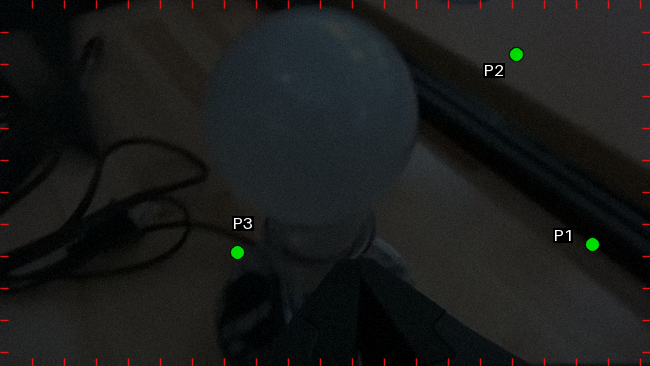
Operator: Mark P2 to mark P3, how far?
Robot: About 28.9 centimeters
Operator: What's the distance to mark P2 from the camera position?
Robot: About 37.7 centimeters
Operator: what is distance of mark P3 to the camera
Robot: About 24.5 centimeters
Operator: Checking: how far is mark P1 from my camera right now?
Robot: About 24.6 centimeters
